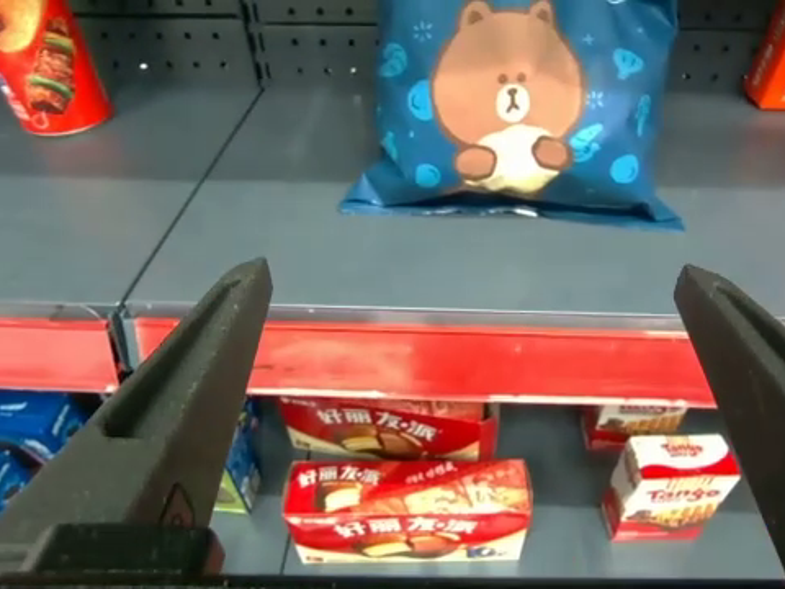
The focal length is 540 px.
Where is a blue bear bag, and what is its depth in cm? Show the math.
Location: (519, 80)
Endpoints: (376, 114), (659, 114)
Apparent span = 659 - 376 = 283 px
Physical span ≈ 17.0 cm
Depth = focal length · physical span / apparent span = 540 · 17.0 / 283 = 32.4 cm
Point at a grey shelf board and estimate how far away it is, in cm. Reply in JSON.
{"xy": [46, 210], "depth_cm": 34.6}
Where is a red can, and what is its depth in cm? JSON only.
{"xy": [25, 33], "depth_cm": 36.7}
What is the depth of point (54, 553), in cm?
5.8
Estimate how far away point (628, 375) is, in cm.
28.4
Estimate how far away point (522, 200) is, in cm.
34.0
